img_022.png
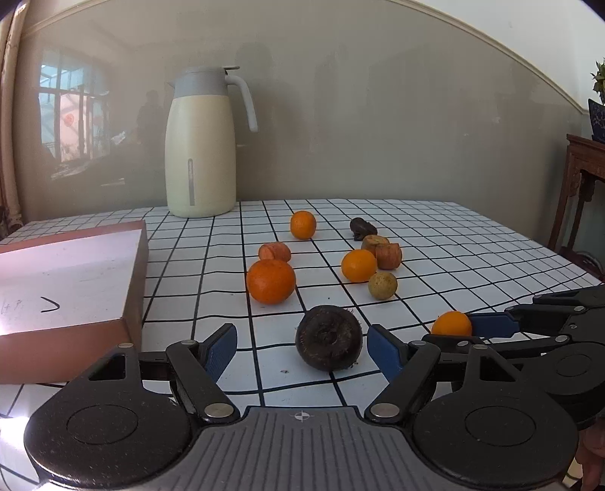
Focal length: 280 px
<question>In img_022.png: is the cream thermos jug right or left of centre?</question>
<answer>Left</answer>
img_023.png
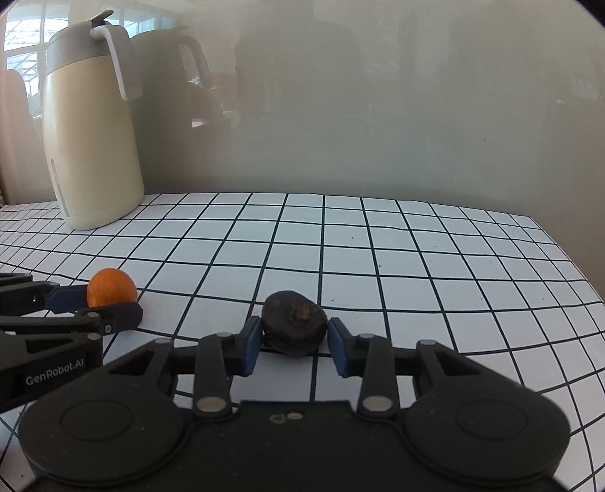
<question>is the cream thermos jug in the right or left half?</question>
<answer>Left</answer>
